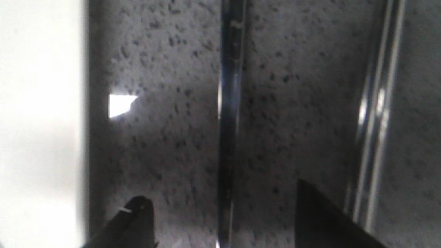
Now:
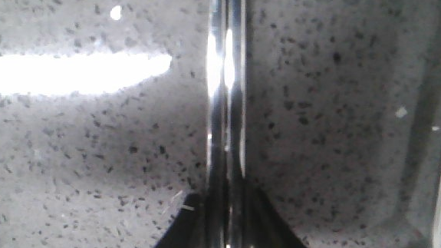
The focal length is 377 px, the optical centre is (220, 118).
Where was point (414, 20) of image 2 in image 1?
out of view
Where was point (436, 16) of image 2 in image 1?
out of view
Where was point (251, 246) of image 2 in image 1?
on the gripper
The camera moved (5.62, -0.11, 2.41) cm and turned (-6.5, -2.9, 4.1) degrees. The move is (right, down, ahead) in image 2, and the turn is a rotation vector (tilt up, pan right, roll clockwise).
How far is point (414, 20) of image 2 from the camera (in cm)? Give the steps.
In image 1: out of view, so can't triangulate
Depth by eye ≈ 10.5 cm
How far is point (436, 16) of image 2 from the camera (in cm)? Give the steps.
In image 1: out of view, so can't triangulate
Depth by eye ≈ 10.5 cm
